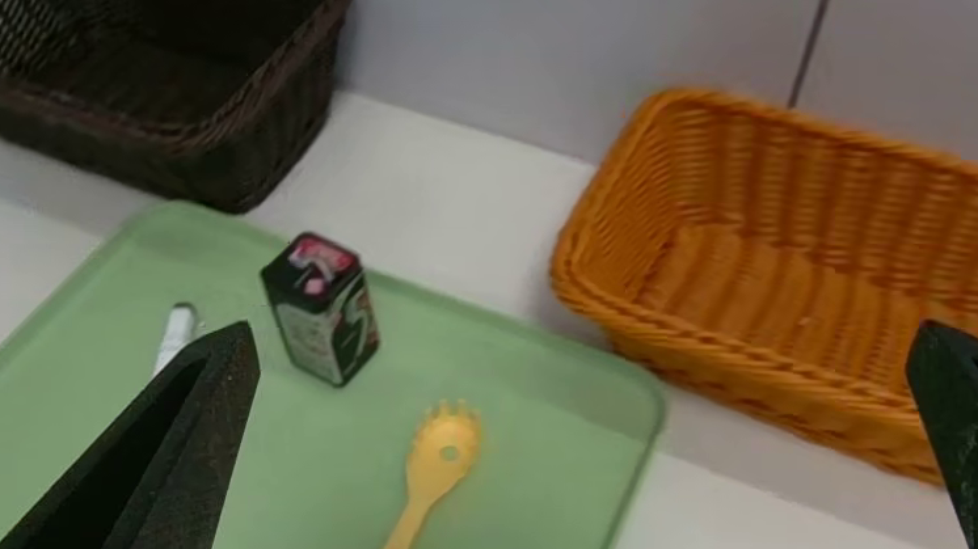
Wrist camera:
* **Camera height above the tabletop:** 16.1 inches.
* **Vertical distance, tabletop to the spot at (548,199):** 0.0 inches.
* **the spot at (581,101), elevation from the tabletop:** 1.6 inches.
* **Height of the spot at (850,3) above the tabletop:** 5.9 inches.
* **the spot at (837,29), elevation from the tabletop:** 5.3 inches.
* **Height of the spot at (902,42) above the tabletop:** 5.3 inches.
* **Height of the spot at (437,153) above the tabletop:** 0.0 inches.
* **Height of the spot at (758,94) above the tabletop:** 3.1 inches.
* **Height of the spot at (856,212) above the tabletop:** 1.6 inches.
